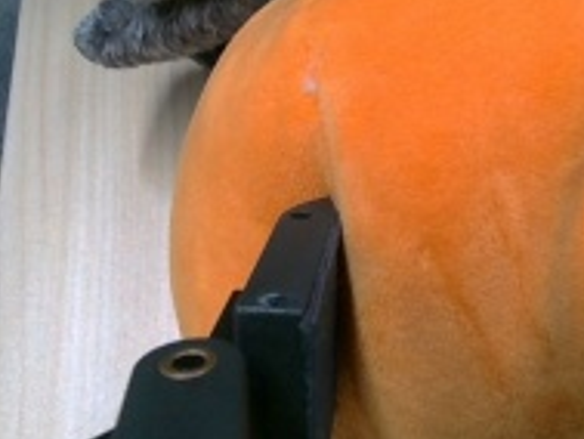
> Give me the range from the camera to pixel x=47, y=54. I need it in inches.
10.1 inches.
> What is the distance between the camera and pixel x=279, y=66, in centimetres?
9.5 centimetres.
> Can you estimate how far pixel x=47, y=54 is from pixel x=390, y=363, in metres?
0.215 metres.
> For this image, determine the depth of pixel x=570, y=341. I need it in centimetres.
8.0 centimetres.
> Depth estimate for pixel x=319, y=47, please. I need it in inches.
3.6 inches.
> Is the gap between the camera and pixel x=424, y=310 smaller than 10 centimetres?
Yes.
